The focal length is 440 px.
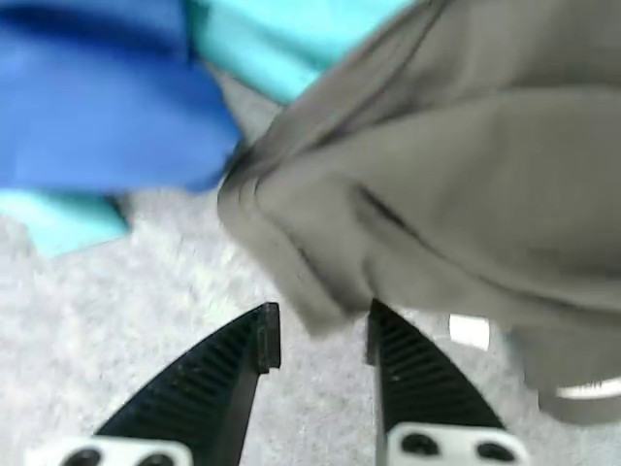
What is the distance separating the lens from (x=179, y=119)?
0.12 metres

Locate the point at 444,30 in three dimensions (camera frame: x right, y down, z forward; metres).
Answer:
(0.042, -0.058, 0.130)

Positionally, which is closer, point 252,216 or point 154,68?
point 154,68

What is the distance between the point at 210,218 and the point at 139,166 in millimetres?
63

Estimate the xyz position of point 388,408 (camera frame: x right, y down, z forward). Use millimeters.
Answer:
(17, 34, 83)

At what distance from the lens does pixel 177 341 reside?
0.685 ft

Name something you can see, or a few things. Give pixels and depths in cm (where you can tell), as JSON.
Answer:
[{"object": "dark shirt", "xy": [437, 165]}, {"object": "blue shirt", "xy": [98, 97], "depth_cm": 11.0}]

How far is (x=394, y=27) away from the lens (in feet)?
0.42

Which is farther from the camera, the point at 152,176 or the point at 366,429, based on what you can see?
the point at 366,429

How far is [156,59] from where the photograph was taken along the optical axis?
12.6 centimetres

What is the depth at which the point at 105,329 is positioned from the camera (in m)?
0.21

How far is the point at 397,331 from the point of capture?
0.370 feet

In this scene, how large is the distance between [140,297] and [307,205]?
90mm

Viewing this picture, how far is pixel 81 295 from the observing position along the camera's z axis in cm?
19.6

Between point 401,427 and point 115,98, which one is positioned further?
point 115,98

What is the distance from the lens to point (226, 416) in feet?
0.27

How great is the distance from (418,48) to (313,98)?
0.03 metres

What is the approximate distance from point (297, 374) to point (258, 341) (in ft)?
0.36
